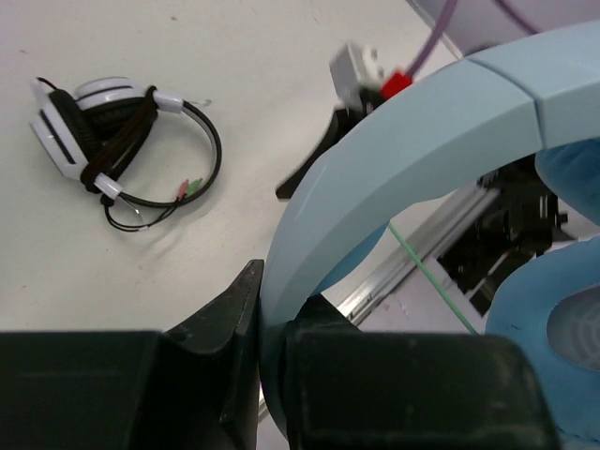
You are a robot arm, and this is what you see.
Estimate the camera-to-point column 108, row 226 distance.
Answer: Maybe 18.0 inches.
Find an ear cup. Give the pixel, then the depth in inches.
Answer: column 552, row 356, 6.2 inches
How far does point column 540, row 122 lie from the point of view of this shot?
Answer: Estimated at 2.4 inches.
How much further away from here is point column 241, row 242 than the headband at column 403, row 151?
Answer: 16.7 inches more distance.
